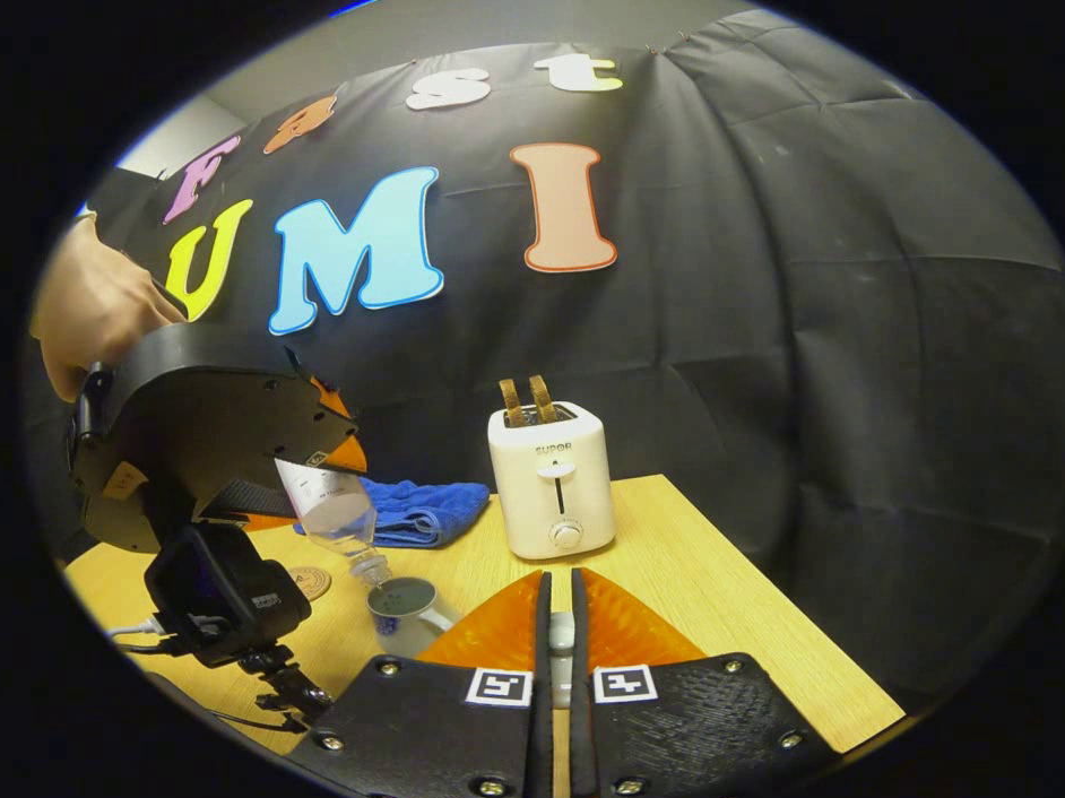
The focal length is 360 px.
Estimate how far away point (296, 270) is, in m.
0.475
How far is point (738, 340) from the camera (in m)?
0.512
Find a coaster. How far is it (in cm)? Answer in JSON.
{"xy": [311, 578], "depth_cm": 30.9}
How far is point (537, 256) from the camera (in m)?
0.538
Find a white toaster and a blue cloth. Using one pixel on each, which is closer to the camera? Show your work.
White toaster: at (547, 456), depth: about 34.6 cm
Blue cloth: at (426, 512), depth: about 42.0 cm
Depths: 34.6 < 42.0
Closer to the camera: white toaster
